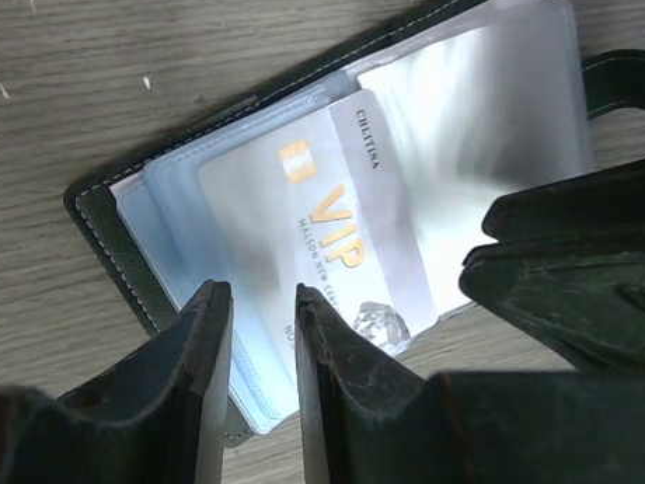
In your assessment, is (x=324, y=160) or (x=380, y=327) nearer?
(x=324, y=160)

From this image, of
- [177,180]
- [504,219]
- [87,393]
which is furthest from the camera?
[504,219]

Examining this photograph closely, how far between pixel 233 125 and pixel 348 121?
0.033 metres

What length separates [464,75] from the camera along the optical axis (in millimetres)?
168

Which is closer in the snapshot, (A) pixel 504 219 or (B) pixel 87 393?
(B) pixel 87 393

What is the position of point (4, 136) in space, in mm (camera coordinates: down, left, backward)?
(-26, 79, -129)

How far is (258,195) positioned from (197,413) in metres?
0.082

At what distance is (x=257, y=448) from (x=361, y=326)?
60 mm

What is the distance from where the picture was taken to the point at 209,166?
0.142 m

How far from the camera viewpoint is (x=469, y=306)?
20.8cm

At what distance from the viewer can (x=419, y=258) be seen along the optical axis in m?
0.183

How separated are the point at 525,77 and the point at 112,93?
125 mm

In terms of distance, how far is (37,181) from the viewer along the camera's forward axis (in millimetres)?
136

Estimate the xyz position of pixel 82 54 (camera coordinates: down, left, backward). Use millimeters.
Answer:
(-46, 59, -130)

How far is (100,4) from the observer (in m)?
0.128

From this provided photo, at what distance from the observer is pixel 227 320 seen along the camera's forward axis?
5.07 inches

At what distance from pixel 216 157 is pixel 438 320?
101 mm

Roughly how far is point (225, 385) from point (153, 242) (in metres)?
0.043

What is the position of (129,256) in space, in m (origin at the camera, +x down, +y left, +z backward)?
(0.004, 0.053, -0.148)

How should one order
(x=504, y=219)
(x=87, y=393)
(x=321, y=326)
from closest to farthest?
1. (x=87, y=393)
2. (x=321, y=326)
3. (x=504, y=219)

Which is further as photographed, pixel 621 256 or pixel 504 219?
pixel 504 219

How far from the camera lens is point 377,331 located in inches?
7.21

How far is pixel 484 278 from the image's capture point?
0.138 m
